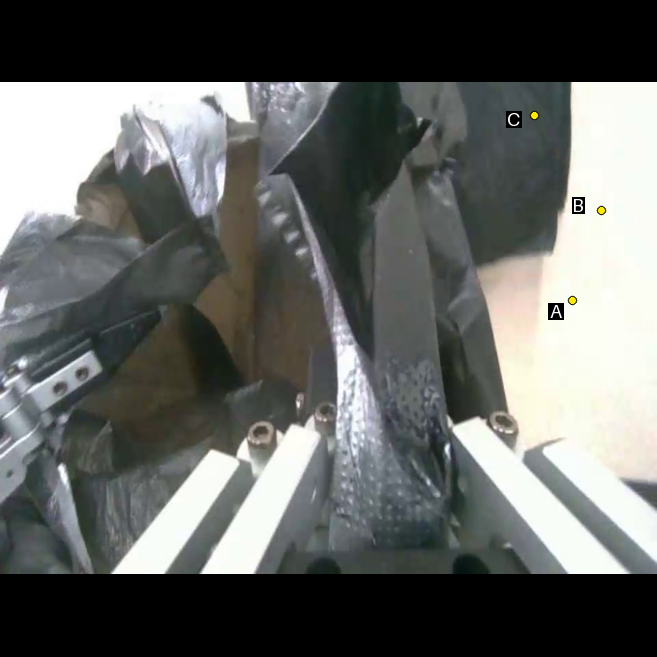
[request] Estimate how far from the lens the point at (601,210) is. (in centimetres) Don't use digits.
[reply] thirty-five centimetres
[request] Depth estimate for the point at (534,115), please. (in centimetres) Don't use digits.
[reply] thirty-one centimetres
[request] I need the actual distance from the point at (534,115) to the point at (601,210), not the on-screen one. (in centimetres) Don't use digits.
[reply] twelve centimetres
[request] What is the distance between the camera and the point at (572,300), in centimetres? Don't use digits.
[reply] forty-one centimetres
